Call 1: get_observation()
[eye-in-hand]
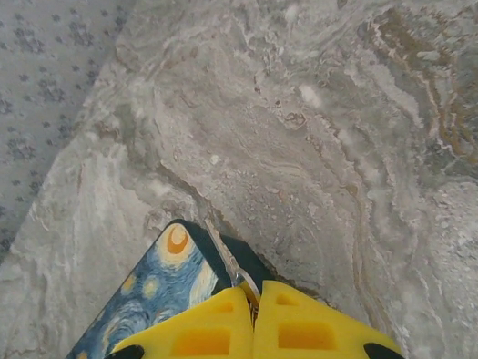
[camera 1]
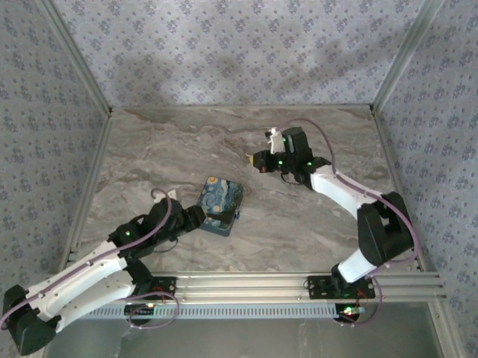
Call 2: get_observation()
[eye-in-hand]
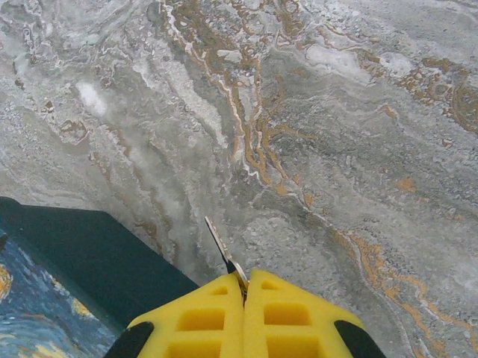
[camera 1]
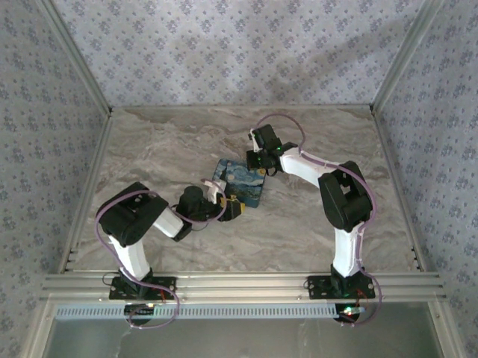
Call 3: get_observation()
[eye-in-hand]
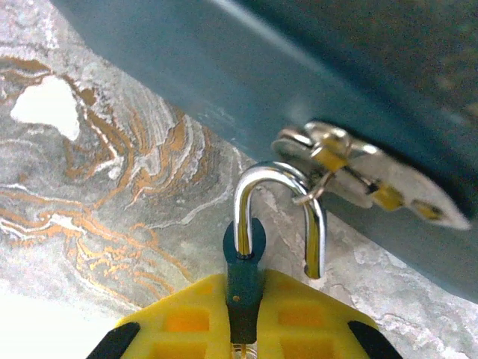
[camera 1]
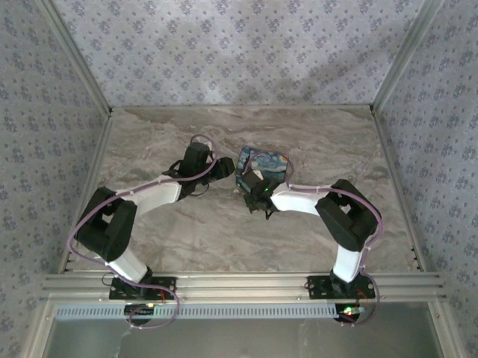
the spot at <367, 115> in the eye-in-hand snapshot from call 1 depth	0.271 m
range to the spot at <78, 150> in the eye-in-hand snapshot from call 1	0.559 m
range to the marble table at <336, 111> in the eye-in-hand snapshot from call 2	0.159 m
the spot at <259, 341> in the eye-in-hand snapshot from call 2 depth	0.057 m
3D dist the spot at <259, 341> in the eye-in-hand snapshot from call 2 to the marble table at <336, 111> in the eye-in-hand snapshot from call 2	0.132 m
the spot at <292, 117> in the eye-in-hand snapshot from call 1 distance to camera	0.316 m
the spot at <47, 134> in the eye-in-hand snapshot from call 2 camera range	0.197 m
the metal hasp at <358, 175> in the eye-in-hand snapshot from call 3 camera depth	0.057 m
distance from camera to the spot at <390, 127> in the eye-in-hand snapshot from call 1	0.257 m
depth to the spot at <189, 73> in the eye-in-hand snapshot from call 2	0.181 m
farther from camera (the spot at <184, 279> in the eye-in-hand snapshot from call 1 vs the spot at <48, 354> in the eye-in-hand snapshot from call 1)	the spot at <48, 354> in the eye-in-hand snapshot from call 1
